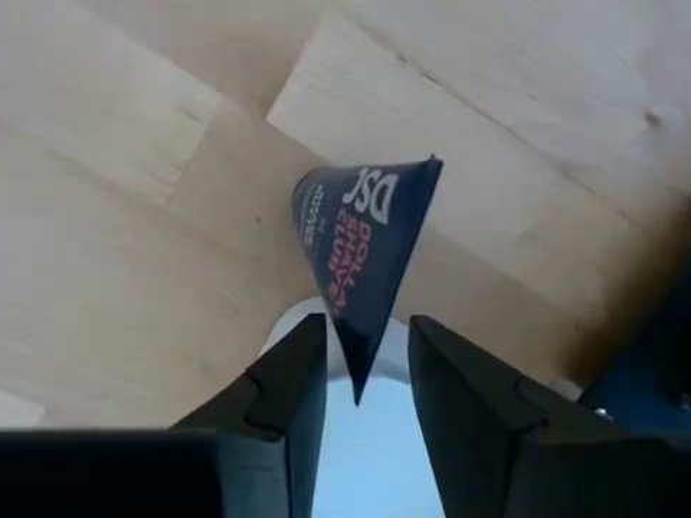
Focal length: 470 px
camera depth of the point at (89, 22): 15.0 cm
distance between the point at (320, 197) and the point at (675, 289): 15.1 cm
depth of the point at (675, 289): 18.6 cm
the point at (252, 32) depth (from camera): 15.9 cm
